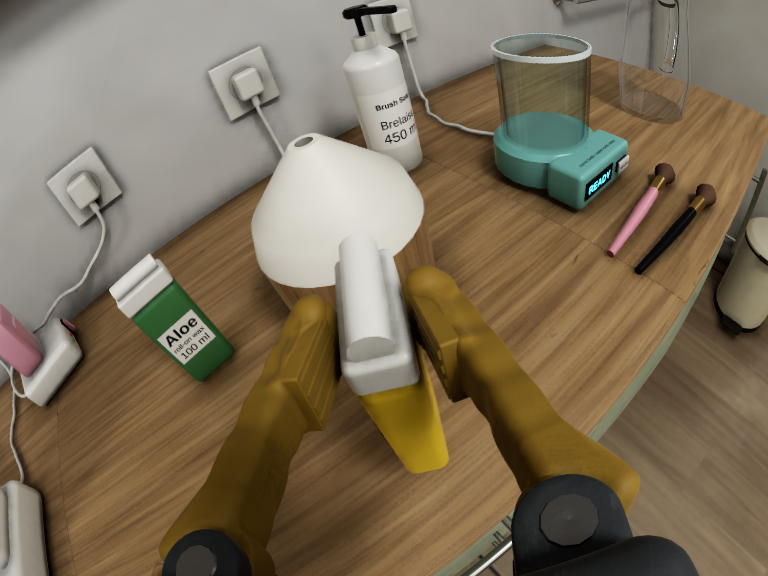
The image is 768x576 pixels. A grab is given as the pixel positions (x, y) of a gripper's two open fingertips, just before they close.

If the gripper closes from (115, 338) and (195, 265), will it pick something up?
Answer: Yes

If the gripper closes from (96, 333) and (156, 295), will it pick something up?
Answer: No

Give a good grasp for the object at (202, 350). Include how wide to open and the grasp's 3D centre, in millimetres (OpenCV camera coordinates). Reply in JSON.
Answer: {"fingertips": [[121, 320], [188, 276]], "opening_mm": 72, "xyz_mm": [-185, 9, 276]}

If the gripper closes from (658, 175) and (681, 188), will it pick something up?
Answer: No

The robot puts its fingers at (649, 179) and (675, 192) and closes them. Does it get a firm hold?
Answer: No

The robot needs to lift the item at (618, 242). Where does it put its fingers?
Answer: [[627, 205], [655, 220]]

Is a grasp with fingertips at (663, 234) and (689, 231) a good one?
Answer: No

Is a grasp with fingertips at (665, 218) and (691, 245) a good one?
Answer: Yes

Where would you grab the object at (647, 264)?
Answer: [[664, 223], [690, 242]]

